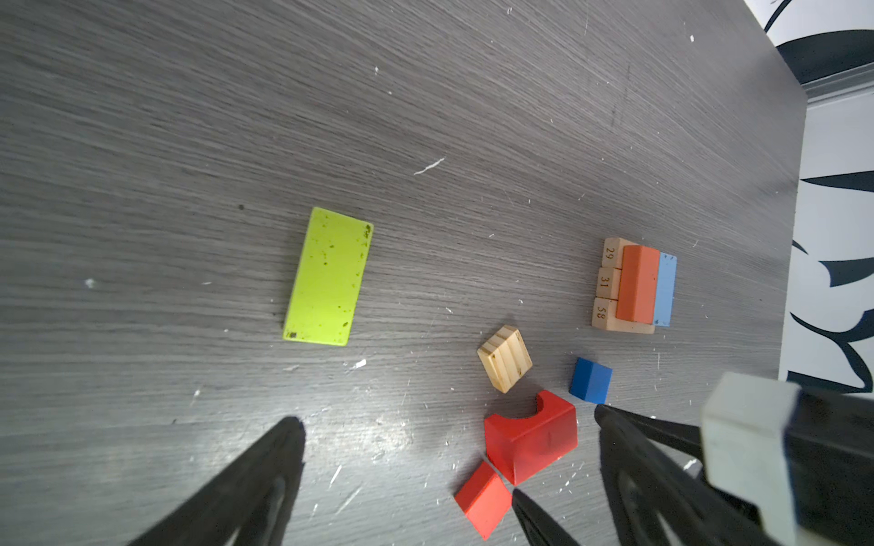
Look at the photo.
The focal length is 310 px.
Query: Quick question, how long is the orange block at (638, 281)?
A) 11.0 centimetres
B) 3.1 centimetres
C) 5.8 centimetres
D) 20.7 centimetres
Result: C) 5.8 centimetres
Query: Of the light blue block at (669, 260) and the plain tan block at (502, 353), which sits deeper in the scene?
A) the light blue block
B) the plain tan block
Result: A) the light blue block
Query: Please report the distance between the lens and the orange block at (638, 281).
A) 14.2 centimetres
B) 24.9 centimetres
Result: B) 24.9 centimetres
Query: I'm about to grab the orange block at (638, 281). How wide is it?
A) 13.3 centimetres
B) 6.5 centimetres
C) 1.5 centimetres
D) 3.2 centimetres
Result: D) 3.2 centimetres
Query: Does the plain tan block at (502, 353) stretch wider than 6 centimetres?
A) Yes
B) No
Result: B) No
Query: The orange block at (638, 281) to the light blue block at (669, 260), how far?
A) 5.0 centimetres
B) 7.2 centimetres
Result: A) 5.0 centimetres
